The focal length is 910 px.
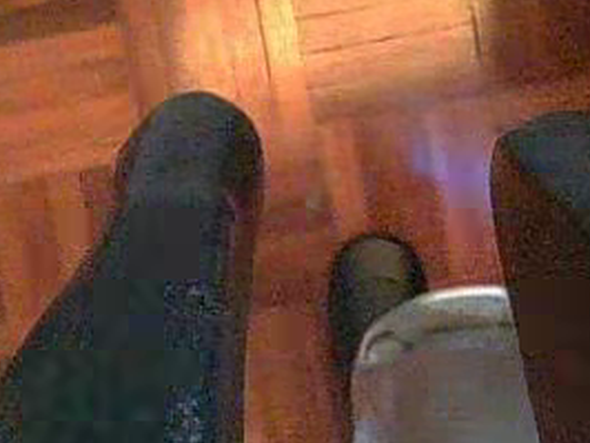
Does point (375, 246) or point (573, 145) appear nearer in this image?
point (573, 145)

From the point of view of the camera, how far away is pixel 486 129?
0.63m

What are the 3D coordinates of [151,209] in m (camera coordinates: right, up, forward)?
(-0.012, 0.001, 0.076)

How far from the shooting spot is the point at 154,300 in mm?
67

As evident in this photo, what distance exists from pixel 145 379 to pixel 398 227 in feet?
1.92

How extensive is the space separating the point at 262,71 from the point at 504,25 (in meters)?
0.17

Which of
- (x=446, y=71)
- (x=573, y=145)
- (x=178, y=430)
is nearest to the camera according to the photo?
(x=178, y=430)

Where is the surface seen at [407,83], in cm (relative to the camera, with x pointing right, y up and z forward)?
(7.9, 9.8, 62.8)

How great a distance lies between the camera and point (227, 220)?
0.08 m

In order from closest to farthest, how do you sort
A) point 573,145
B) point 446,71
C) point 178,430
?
point 178,430 < point 573,145 < point 446,71

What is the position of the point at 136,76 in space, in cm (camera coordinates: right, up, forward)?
(-11.4, 10.4, 63.9)

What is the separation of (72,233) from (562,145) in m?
0.60

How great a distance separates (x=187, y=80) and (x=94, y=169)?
93 millimetres

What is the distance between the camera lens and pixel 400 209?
63.9 cm

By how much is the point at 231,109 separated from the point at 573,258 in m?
0.04

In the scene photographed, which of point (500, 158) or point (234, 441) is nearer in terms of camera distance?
point (234, 441)

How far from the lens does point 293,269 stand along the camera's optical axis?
0.65 metres

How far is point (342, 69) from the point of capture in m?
0.63

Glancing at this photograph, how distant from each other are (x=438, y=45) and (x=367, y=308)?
0.626ft

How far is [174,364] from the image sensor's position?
6.3 centimetres

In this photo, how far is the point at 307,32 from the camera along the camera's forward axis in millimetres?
629

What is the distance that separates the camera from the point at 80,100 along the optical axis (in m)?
0.64
